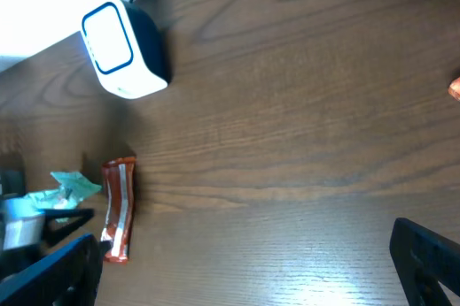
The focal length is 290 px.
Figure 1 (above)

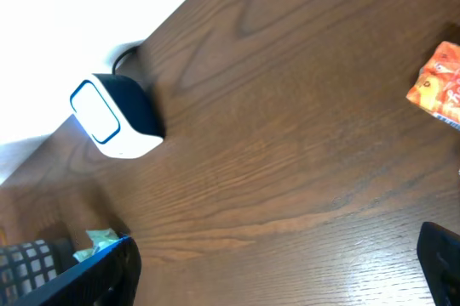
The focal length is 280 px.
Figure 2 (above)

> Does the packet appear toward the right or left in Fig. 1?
left
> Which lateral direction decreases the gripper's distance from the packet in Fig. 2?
right
